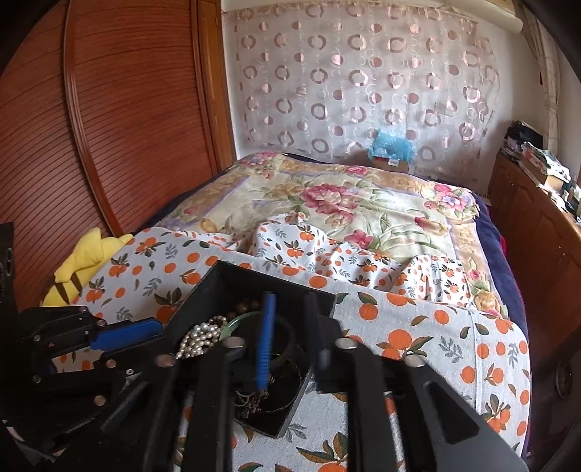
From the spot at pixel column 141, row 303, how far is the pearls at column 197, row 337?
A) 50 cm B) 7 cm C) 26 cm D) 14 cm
D)
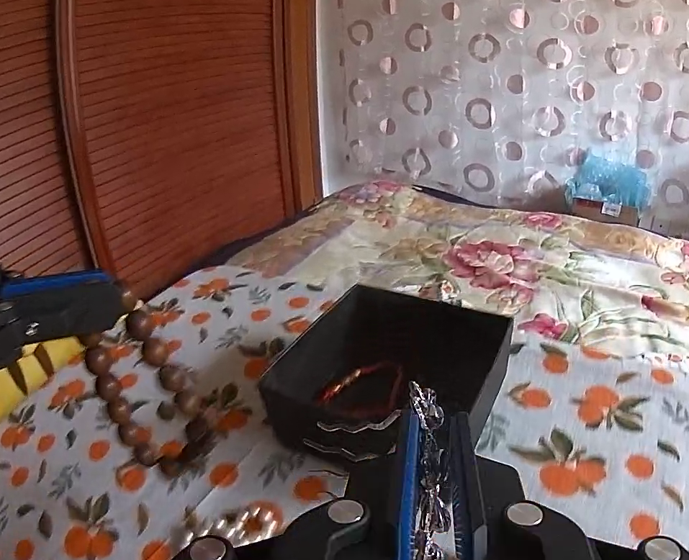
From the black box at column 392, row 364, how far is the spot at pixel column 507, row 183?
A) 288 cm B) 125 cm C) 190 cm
C)
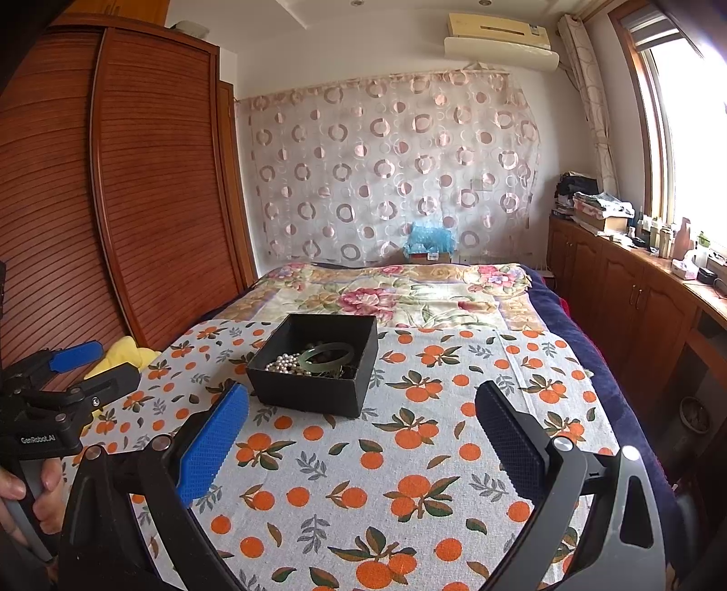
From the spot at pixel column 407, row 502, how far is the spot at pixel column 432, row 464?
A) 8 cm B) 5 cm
B)
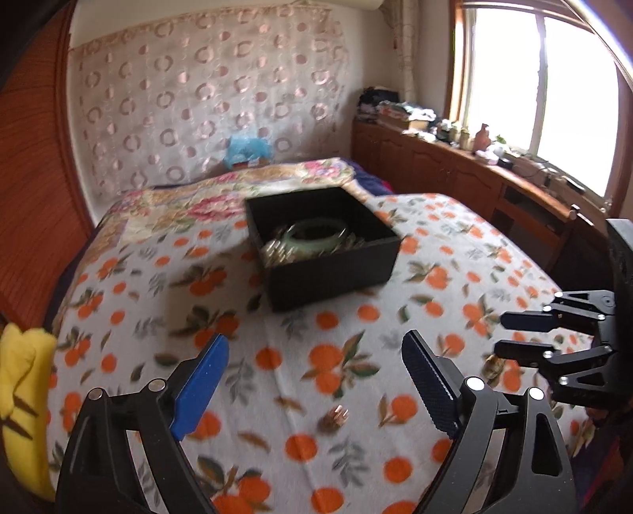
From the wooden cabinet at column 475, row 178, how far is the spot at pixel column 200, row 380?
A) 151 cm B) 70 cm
A)
